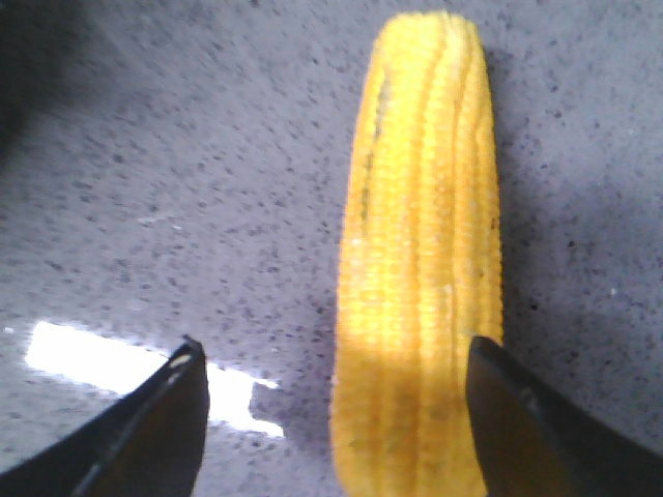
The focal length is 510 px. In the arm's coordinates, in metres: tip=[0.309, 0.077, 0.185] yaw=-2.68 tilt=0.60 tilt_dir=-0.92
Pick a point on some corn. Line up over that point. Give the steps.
Corn: pixel (420, 269)
Spot straight below the gripper: (350, 371)
Offset right in the image ≈ 0.021 m
Offset up in the image ≈ 0.027 m
Image right, in the arm's axes = (cos(yaw), sin(yaw)) = (cos(-2.68), sin(-2.68)) = (-0.895, -0.445)
Image up, in the arm's axes = (-sin(yaw), cos(yaw)) = (0.445, -0.895)
Move = offset right * image right + offset up * image up = 0.021 * (-0.895, -0.445) + 0.027 * (0.445, -0.895) = (-0.007, -0.034) m
Target = tip + move = (0.309, 0.077) + (-0.007, -0.034) = (0.302, 0.043) m
Length of the move = sqrt((-0.007)^2 + (-0.034)^2) = 0.035 m
Lined up before moving (within 0.02 m)? 0.035 >= 0.02, so no
